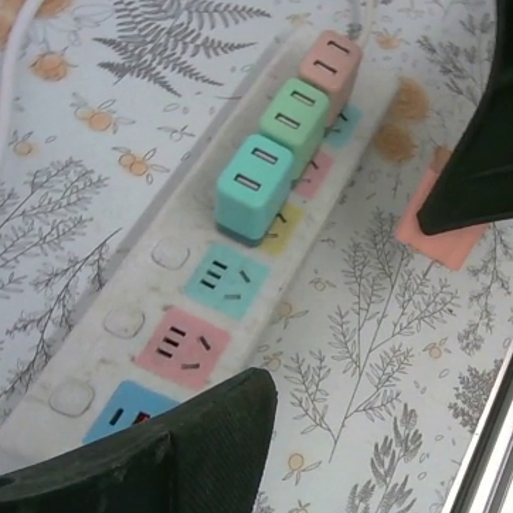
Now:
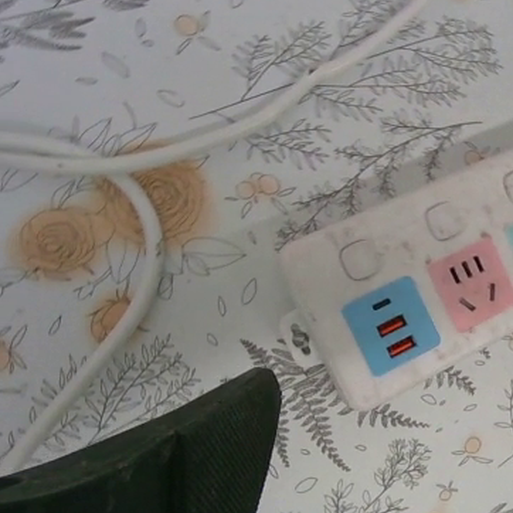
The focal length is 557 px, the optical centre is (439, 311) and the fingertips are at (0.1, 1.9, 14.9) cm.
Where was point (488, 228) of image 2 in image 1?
[166, 301]
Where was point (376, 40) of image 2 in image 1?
out of view
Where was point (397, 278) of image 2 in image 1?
[115, 389]
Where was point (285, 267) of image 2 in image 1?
[8, 448]
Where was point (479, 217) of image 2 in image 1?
[152, 298]
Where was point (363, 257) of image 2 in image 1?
[72, 394]
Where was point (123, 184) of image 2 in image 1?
out of view
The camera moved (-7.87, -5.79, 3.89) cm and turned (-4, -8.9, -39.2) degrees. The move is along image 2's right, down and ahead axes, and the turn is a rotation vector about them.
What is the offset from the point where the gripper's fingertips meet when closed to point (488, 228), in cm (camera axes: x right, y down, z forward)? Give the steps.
Same point in image 1: (166, 301)
Lens distortion: small
Without the rotation = (166, 301) rotated by (4, 8.9, 39.2) degrees = (333, 131)
Disparity in x = 333 - 488 = -155 px
Pixels from centre = 333 - 439 = -106 px
Depth = (focal length * move right - pixels from centre * move ahead) / disparity = (557 * (-7.87) - (-106) * 3.89) / (-155) = (-4383.59 - (-412.34)) / (-155) = -3971.25 / (-155) = 25.6 cm
Right of the camera = (x - centre x) * depth / focal length = (488 - 439) * 25.6 / 557 = 2.3 cm
Down from the camera = (y - centre y) * depth / focal length = (228 - 311) * 25.6 / 557 = -3.8 cm
Offset = (right, down, depth) - fingertips = (2.3, -3.8, 25.6) - (0.1, 1.9, 14.9) = (2.2, -5.7, 10.7) cm
Would closing now pinch that exact spot? no
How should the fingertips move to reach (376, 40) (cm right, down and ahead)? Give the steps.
Same point in image 1: out of view, so can't triangulate
Depth ≈ 26.0 cm
Right of the camera ≈ -3.0 cm
Down from the camera ≈ -12.8 cm
Offset = (right, down, depth) - fingertips = (-3.0, -12.8, 26.0) - (0.1, 1.9, 14.9) = (-3.1, -14.7, 11.1) cm
Would closing now pinch that exact spot? no
